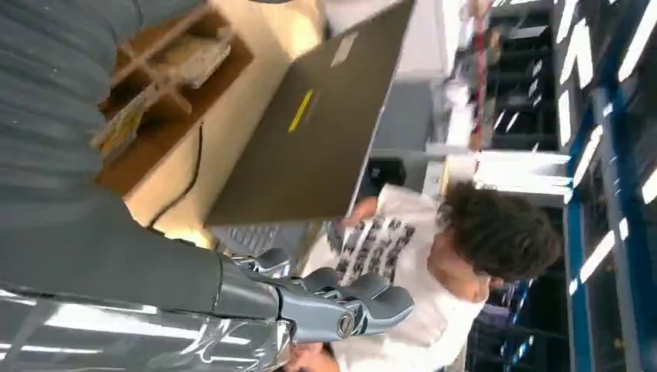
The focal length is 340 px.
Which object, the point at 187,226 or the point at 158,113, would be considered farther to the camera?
the point at 187,226

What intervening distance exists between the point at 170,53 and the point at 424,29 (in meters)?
0.56

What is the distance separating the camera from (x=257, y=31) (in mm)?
518

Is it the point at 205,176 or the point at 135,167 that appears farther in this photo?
the point at 205,176

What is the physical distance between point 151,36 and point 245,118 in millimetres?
256

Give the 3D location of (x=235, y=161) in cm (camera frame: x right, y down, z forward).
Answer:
(-14.3, -4.1, 51.4)

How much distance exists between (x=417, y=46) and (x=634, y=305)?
399.0 cm

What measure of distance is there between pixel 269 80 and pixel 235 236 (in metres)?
0.26

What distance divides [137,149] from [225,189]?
0.764 feet

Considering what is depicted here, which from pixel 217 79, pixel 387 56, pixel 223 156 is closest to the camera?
pixel 217 79

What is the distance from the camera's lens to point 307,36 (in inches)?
25.39

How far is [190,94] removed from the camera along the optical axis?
0.29m

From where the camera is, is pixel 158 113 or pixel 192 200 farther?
pixel 192 200

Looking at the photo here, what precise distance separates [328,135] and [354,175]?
0.296 ft

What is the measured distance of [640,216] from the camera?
3.59 m

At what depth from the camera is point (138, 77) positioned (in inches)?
9.83

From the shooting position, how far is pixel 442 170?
10.081 feet

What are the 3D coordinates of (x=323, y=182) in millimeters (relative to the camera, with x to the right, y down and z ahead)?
(-6, -6, 328)

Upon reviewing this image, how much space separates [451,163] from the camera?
318.5 cm

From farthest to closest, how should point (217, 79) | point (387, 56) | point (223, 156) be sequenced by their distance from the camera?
point (223, 156), point (387, 56), point (217, 79)

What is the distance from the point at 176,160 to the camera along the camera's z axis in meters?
0.41

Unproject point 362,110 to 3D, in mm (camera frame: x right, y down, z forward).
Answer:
(35, -84, 359)

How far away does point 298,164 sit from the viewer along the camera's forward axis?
38.0 cm
